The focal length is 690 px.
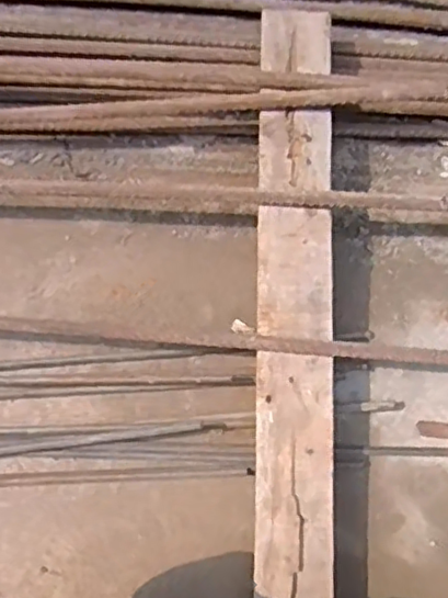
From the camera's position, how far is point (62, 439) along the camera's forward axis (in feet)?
1.961

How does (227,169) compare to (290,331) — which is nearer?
(290,331)

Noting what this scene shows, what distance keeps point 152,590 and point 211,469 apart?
10.8 cm

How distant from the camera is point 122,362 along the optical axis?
1.994ft

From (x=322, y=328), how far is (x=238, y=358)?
8.9 cm

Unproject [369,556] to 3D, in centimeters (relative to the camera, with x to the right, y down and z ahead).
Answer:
(11.9, 21.1, 53.6)

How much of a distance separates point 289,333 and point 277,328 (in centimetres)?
1.0

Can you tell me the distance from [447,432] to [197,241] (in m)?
0.277

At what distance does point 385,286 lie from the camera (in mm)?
604

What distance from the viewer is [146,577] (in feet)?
1.809

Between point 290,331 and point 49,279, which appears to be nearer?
point 290,331

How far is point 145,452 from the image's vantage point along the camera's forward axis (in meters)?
0.581

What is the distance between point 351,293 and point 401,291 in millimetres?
44

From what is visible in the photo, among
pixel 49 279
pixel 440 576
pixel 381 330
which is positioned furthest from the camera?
pixel 49 279

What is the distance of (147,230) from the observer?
0.649 meters

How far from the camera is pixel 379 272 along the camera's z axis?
0.611 m

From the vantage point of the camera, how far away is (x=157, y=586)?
545 millimetres

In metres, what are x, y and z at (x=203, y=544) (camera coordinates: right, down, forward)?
(-0.018, 0.203, 0.553)

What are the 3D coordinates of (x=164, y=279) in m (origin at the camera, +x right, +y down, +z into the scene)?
(-0.051, -0.016, 0.627)

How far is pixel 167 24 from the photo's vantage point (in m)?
0.717

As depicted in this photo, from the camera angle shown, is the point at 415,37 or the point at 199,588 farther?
the point at 415,37

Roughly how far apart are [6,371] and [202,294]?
0.186 meters

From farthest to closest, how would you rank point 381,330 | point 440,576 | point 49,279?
point 49,279 > point 381,330 > point 440,576
